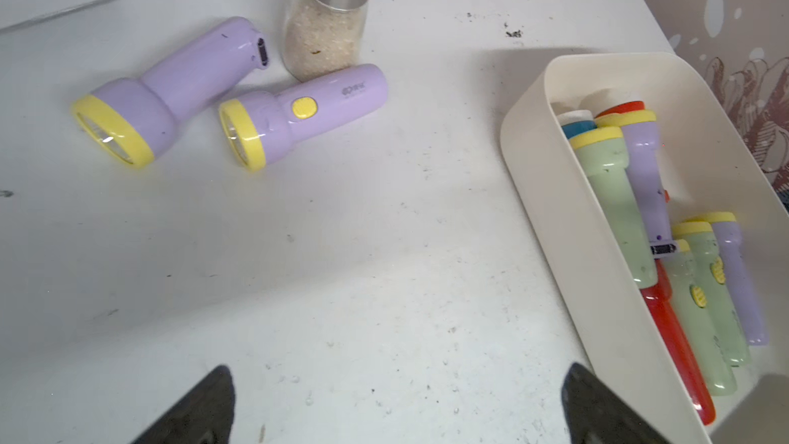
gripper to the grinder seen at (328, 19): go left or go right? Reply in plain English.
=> Left, no doubt.
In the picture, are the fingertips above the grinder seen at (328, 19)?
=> No.
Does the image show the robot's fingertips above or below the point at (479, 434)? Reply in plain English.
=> In the image, the robot's fingertips are above the point at (479, 434).
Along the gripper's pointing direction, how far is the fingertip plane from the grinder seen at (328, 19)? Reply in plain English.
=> Looks like 19cm.
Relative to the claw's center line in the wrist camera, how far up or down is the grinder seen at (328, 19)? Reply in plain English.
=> Shift 8cm up to line up.
